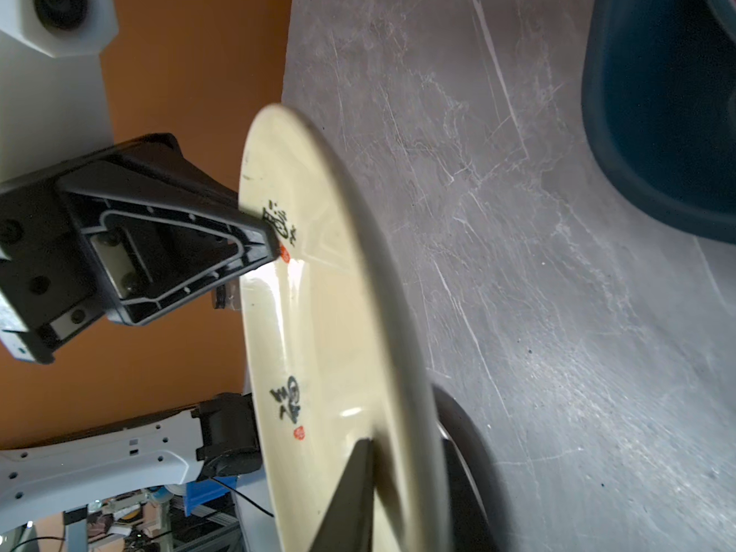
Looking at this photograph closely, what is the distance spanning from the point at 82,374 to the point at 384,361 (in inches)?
33.68

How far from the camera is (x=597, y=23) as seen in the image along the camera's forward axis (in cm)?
12.1

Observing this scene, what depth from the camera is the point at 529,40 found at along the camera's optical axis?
22.2 centimetres

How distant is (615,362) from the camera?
195 mm

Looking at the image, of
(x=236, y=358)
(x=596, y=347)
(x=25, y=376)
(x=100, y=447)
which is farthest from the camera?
(x=236, y=358)

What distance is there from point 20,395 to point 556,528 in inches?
33.41

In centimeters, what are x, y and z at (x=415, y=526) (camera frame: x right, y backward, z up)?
(0.8, -6.4, -3.8)

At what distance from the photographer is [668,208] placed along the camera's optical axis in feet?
0.354

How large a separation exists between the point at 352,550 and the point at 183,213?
0.433 feet

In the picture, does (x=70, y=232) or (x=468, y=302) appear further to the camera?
(x=468, y=302)

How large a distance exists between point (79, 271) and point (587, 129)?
0.210m

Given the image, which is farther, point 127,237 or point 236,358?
point 236,358

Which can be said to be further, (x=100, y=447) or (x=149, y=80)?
(x=149, y=80)

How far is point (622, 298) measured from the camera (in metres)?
0.189

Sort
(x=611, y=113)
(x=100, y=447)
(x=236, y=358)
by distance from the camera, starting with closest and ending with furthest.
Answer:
(x=611, y=113), (x=100, y=447), (x=236, y=358)

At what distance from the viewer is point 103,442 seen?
0.448 m

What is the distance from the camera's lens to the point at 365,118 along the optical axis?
39.6 centimetres

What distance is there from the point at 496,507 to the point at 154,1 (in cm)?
68.8

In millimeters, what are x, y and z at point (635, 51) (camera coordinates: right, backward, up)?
(101, -126, 79)

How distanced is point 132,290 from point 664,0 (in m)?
0.243

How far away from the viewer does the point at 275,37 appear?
59.0 cm

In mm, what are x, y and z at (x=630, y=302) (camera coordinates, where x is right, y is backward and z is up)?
(139, -186, -13)

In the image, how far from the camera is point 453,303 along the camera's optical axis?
0.301 m
